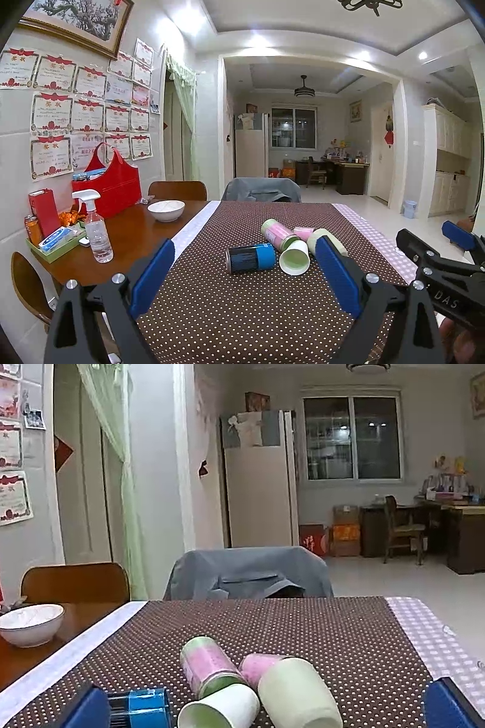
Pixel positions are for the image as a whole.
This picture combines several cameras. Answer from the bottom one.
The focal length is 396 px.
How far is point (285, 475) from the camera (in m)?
3.954
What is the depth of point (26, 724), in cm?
43.9
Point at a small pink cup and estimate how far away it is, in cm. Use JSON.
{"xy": [262, 668], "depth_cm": 48.8}
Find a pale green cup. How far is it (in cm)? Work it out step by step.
Position in the image: (301, 701)
Opposite edges: (273, 724), (328, 687)
Span in pixels = √((328 - 273)² + (724 - 687)²) = 66 px
Physical span ≈ 7.1 cm
Depth = focal length · physical span / span in pixels = 396 · 7.1 / 66 = 42.6 cm
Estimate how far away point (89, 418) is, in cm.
230.8
